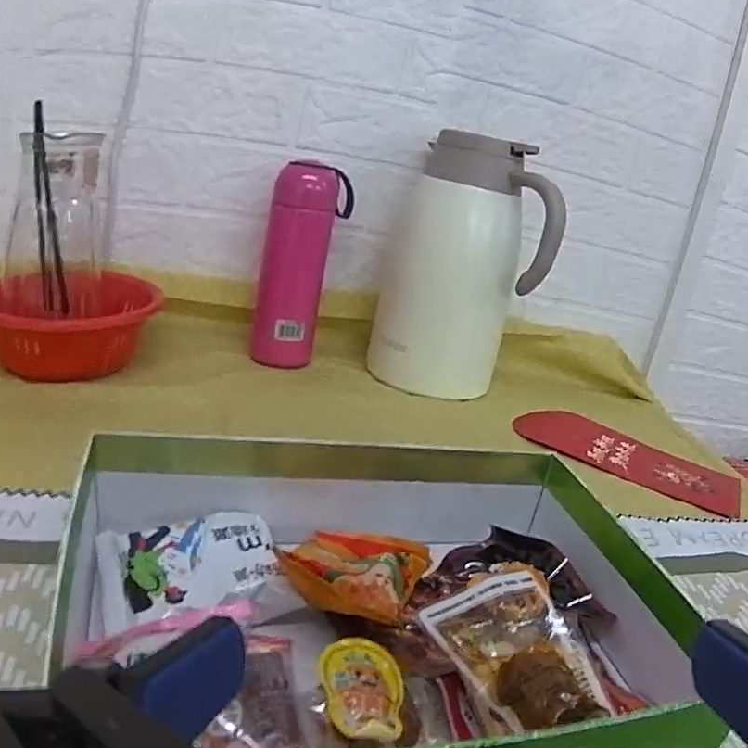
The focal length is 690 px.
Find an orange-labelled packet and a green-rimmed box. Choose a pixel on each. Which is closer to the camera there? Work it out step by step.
Orange-labelled packet: at (342, 575), depth ≈ 30.3 cm
Green-rimmed box: at (430, 495), depth ≈ 41.4 cm
Compare the depths: 30.3 < 41.4
Closer: orange-labelled packet
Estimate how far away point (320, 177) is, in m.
0.596
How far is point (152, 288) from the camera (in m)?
0.591
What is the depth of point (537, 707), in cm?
27.1
